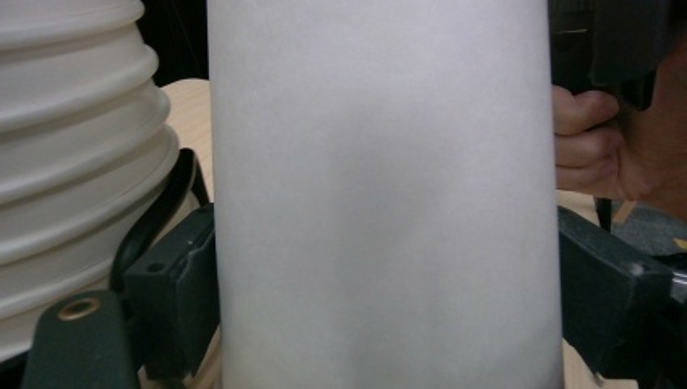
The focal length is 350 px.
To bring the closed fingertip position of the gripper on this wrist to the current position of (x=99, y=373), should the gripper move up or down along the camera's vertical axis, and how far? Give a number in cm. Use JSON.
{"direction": "down", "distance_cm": 1.8}

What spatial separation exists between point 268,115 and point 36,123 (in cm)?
4.8

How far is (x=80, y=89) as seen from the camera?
74 millimetres

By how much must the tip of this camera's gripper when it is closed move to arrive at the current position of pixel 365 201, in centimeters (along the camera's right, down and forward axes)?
(-0.6, -0.6, -5.4)

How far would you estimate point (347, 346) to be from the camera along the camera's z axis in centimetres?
6.0

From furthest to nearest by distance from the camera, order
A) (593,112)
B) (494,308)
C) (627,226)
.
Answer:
(627,226), (593,112), (494,308)

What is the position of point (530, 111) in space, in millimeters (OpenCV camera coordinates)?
(33, -15, 62)

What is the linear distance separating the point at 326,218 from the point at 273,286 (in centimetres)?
1.6

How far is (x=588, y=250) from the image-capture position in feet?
0.203

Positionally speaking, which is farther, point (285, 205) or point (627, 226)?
point (627, 226)

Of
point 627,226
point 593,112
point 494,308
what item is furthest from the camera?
point 627,226

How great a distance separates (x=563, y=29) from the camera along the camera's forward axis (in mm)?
149

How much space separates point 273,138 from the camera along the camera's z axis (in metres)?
0.062

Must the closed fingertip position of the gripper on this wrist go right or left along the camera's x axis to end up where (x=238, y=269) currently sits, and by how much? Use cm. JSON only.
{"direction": "left", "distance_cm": 3.0}

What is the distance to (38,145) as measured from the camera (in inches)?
2.80

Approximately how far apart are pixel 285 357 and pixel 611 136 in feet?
0.611

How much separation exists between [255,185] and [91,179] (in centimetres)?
4.6

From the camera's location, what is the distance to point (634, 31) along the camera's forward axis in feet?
0.228

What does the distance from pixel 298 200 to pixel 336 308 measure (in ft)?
0.065

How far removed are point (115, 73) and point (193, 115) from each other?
17.15 inches

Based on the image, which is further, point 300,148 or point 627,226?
point 627,226

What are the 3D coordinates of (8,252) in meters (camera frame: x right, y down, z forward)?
(-0.070, 0.012, 0.073)

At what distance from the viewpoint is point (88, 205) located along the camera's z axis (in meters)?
0.082

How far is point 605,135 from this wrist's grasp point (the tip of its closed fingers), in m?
0.134

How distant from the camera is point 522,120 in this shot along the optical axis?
6.1 cm

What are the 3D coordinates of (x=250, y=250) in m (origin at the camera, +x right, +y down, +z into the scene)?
(-0.018, 0.010, 0.066)

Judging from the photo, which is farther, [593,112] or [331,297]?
[593,112]
